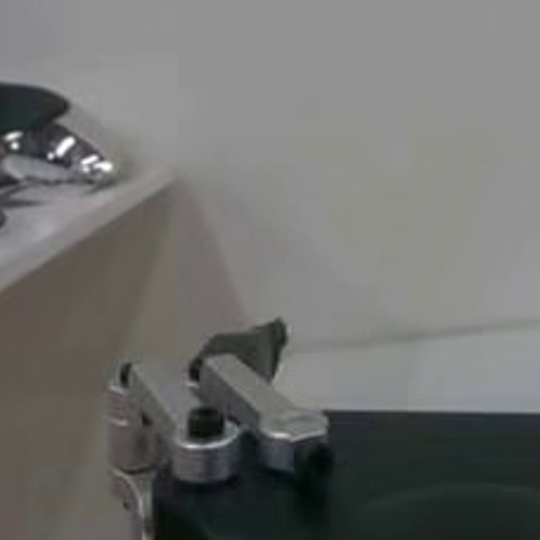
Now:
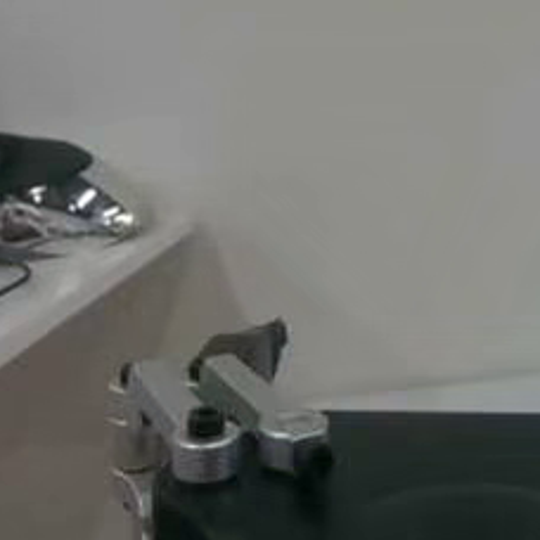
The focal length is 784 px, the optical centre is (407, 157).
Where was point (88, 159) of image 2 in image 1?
[65, 105]
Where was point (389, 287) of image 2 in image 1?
[372, 239]
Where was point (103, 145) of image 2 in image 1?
[79, 91]
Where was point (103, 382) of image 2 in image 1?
[82, 333]
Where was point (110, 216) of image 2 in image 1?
[88, 164]
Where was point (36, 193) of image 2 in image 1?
[12, 139]
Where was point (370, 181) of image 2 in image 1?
[354, 131]
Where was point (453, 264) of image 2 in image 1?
[437, 215]
